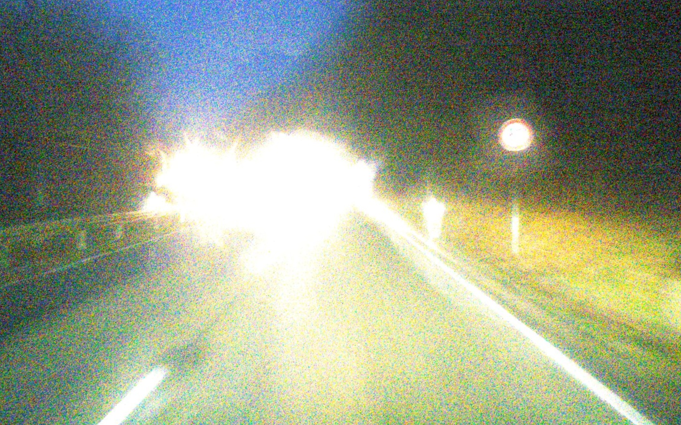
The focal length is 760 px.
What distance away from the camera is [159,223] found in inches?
972

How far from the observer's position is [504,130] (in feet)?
48.2

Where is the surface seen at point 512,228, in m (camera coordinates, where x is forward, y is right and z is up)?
(14.72, 3.35, -0.31)

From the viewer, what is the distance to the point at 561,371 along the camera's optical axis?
6.34 metres

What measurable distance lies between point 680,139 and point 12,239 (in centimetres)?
1303

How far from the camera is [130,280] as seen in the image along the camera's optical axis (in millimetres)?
11856

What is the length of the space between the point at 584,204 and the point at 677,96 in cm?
272

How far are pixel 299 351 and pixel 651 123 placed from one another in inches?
493

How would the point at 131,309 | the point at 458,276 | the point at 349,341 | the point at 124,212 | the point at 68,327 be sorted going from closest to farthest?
the point at 349,341 < the point at 68,327 < the point at 131,309 < the point at 458,276 < the point at 124,212

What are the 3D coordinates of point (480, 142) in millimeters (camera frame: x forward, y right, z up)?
(14835, 2760, 1322)

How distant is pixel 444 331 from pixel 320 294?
9.99 feet

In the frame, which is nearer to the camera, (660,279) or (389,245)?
(660,279)

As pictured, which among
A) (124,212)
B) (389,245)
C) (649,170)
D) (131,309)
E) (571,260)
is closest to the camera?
(131,309)

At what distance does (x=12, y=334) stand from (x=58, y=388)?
1.86 meters

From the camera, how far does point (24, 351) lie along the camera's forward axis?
6.97 m

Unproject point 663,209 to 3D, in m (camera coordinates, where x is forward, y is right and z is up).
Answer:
(11.89, 5.11, 0.05)

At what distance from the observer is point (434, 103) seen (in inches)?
583

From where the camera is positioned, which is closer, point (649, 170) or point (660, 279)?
point (660, 279)

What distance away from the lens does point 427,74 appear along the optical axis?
14768mm

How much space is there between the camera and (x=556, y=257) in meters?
12.5

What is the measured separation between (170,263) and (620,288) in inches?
350

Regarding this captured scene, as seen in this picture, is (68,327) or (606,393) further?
(68,327)

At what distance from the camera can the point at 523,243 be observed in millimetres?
14754
